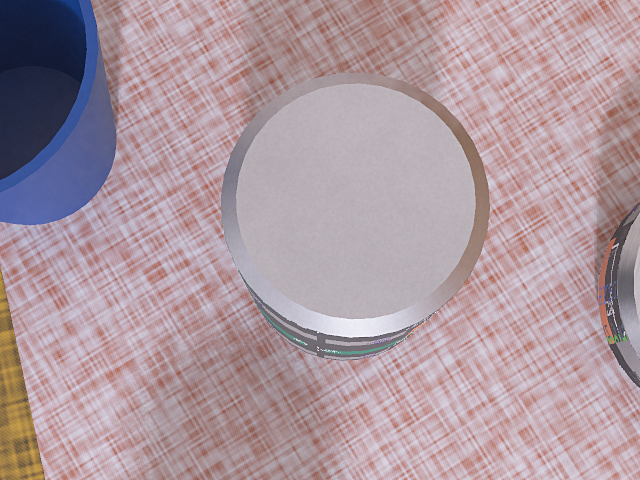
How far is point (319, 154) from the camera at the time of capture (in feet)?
0.946

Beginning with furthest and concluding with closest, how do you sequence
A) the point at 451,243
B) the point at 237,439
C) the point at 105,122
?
the point at 237,439
the point at 105,122
the point at 451,243

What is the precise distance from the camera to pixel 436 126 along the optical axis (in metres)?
0.289

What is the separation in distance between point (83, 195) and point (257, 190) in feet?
0.400

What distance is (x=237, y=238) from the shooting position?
0.939ft

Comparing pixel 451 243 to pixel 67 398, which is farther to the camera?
pixel 67 398

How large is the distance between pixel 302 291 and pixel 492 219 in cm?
14.3

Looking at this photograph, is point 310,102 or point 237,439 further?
point 237,439

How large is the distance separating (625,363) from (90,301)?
18.0cm

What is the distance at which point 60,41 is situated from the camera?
15.08 inches

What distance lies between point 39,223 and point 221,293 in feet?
0.217

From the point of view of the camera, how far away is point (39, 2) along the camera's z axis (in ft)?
1.179

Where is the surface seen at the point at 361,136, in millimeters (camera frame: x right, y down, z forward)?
(10, -25, 289)

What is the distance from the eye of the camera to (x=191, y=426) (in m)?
0.399

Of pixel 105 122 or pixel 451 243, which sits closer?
pixel 451 243

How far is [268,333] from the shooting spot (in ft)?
1.325

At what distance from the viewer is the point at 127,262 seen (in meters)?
0.407

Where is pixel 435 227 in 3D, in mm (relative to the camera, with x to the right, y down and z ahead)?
(28, -3, 286)

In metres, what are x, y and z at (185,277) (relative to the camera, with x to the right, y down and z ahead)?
(-0.046, 0.013, 0.407)

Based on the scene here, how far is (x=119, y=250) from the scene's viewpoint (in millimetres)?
408

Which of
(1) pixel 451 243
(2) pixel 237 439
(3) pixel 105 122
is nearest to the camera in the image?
(1) pixel 451 243

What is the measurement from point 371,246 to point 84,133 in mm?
92

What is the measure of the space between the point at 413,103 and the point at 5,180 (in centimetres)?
10.6
